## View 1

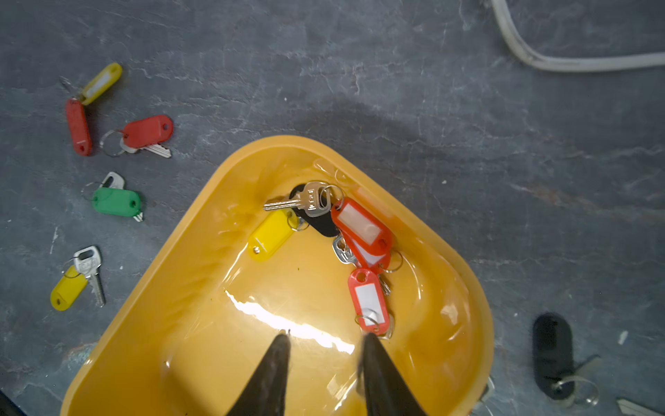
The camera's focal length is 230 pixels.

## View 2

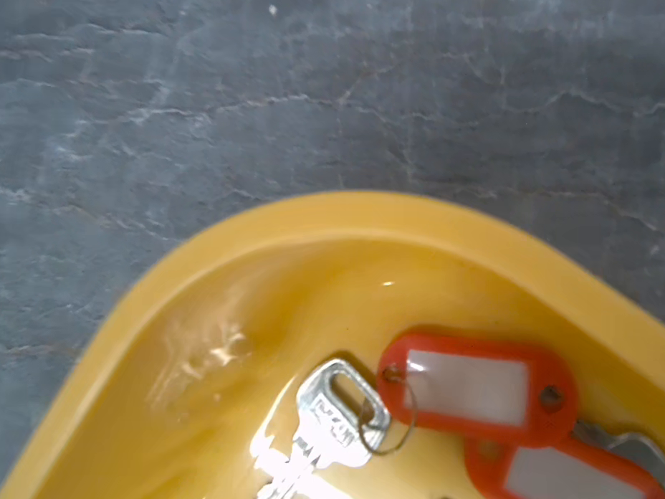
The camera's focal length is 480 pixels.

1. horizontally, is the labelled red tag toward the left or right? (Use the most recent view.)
right
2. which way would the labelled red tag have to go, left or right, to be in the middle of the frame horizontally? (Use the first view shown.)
right
